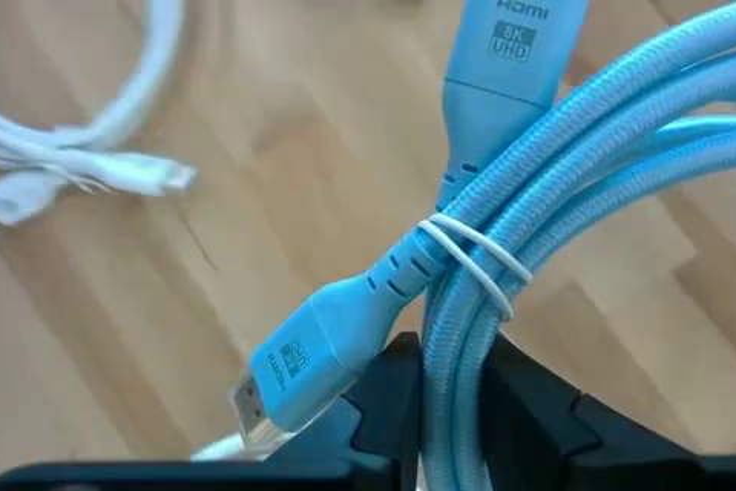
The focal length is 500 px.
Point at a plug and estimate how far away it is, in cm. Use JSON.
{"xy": [17, 197], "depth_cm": 22.5}
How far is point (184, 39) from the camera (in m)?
0.226
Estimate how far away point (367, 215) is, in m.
0.211
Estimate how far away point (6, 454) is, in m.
0.237
